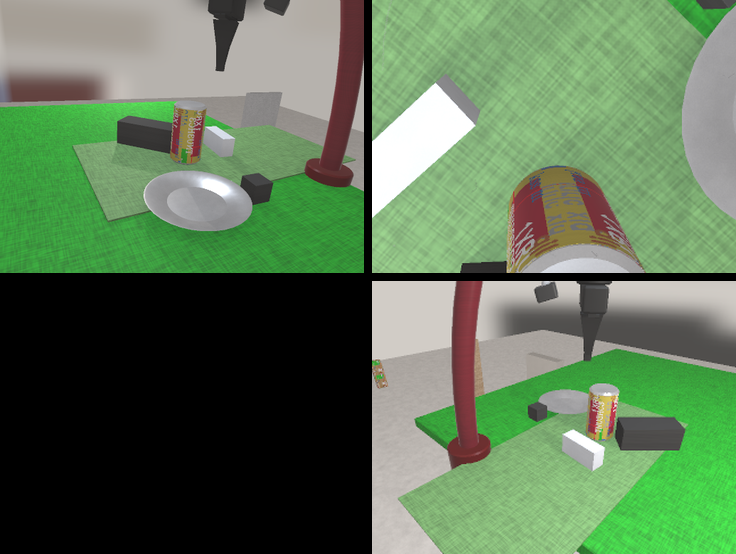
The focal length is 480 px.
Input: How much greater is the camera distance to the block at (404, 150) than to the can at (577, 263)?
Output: Depth-wise, the block at (404, 150) exceeds the can at (577, 263) by 6.2 cm.
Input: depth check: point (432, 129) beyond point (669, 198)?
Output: No
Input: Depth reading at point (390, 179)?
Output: The z-distance from the camera to point (390, 179) is 26.4 cm.
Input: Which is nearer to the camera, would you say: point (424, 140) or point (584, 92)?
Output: In this photo, of point (424, 140) and point (584, 92), the one closer to the camera is point (424, 140).
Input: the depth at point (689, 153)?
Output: The camera sees point (689, 153) at a depth of 30.4 cm.
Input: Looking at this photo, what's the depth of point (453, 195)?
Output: Measured from the camera, point (453, 195) is 31.5 cm away.
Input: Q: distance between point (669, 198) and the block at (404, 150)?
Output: Between point (669, 198) and the block at (404, 150), the distance is 17.7 cm.
